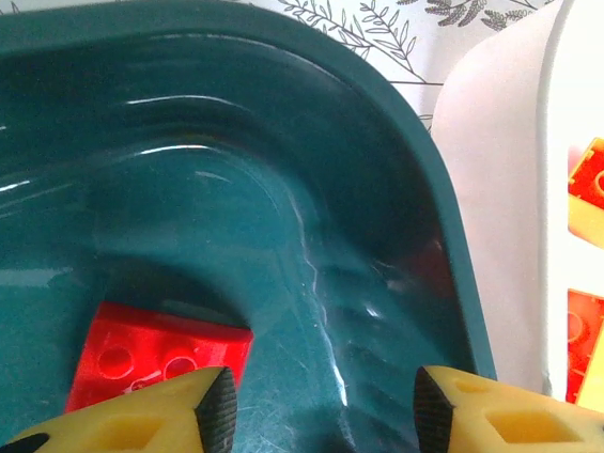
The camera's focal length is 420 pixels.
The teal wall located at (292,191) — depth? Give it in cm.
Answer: 13.0 centimetres
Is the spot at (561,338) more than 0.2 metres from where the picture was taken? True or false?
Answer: false
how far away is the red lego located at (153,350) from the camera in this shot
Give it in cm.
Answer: 11.2 centimetres
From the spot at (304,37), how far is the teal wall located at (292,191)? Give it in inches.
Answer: 2.4 inches
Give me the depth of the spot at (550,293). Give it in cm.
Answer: 10.1 centimetres
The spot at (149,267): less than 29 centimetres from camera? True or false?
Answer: true
